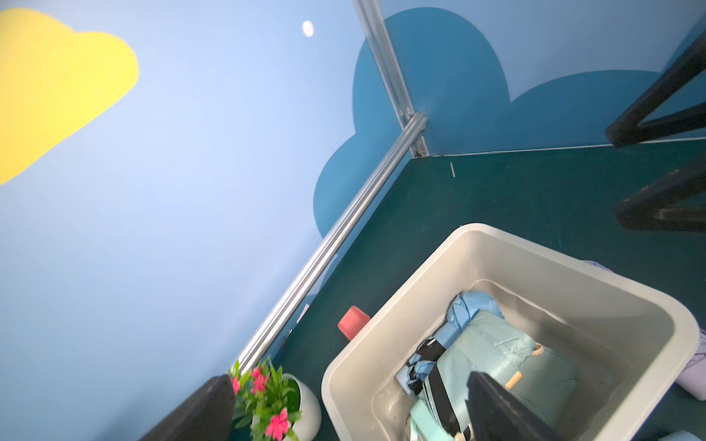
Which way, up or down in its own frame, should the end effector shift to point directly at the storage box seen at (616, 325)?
down

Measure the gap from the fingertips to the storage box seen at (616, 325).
roughly 312 mm

